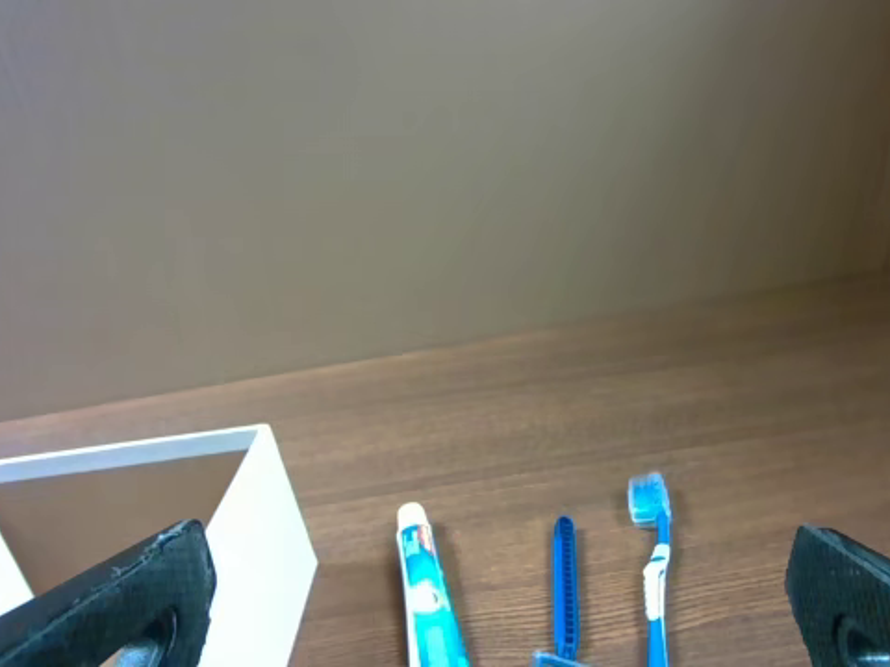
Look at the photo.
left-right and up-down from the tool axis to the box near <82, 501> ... 9.3 inches left, then 5.8 inches down.
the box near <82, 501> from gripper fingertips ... 13.2 inches.
